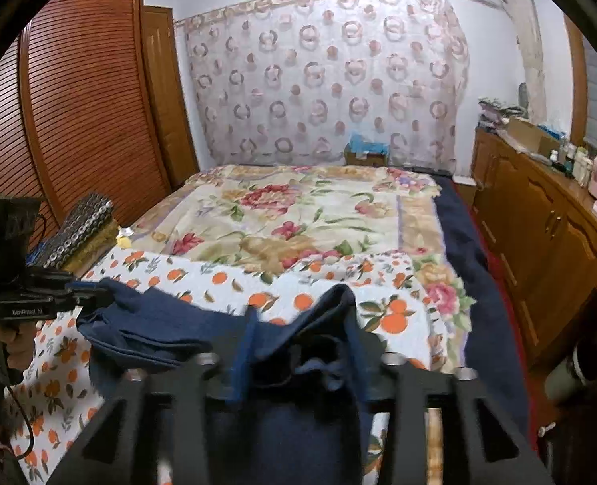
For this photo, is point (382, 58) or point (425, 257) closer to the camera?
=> Point (425, 257).
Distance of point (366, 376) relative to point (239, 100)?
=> Approximately 206.7 centimeters.
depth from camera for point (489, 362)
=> Approximately 34.4 centimeters.
